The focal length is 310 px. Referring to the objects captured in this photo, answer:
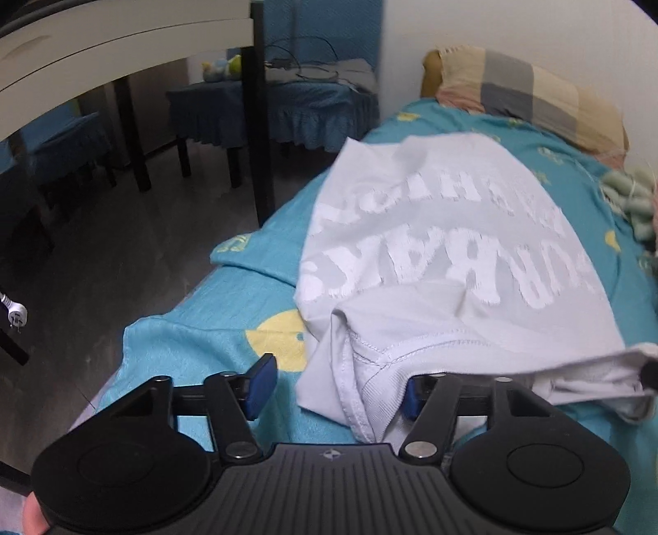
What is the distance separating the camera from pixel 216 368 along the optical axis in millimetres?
190

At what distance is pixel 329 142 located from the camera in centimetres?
95.4

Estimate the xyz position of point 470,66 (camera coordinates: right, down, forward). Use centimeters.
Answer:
(45.8, -72.6, 73.8)

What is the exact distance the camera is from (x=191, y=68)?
1.201 meters

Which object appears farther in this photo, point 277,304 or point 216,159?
point 216,159

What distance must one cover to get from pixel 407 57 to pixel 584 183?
2.901 ft

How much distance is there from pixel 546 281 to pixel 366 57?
3.962 ft

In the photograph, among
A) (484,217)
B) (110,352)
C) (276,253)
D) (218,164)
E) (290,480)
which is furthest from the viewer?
(218,164)

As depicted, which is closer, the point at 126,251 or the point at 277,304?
the point at 277,304

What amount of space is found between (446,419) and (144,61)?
62.3cm

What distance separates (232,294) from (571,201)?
0.556 meters

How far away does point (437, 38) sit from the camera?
2.773ft

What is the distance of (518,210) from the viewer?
0.244 metres

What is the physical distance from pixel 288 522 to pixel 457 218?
0.748 feet

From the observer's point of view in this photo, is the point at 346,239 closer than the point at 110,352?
Yes

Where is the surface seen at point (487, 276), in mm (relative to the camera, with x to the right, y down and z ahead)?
(113, -8, 202)

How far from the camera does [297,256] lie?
0.280 metres

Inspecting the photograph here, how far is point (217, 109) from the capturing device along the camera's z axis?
0.912 m

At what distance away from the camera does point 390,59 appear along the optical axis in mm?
1001

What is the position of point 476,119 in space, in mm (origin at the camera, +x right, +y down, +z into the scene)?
(382, -442, 659)

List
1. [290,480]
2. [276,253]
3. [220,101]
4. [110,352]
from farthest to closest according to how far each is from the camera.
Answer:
[220,101], [110,352], [276,253], [290,480]

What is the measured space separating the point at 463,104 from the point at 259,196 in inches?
26.98

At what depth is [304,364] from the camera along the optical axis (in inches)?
7.61
